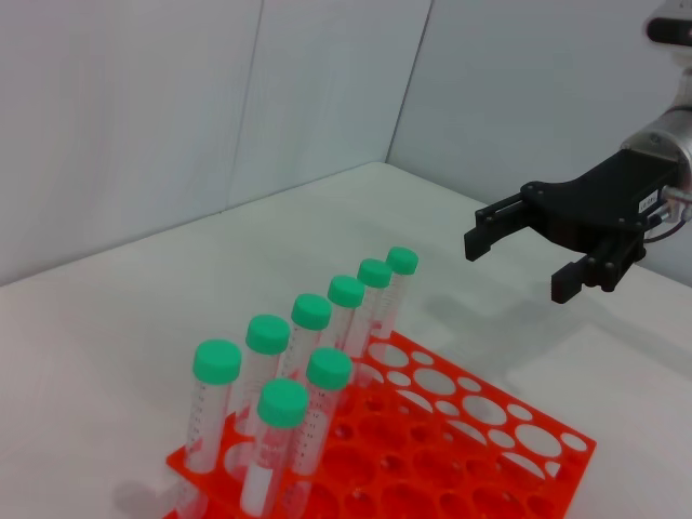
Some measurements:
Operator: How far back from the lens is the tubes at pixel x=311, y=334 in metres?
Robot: 0.346
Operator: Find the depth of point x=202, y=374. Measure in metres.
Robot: 0.279
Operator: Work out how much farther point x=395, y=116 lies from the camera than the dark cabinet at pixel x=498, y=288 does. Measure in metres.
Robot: not in frame
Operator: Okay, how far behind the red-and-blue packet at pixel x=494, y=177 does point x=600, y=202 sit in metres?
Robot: no red-and-blue packet visible
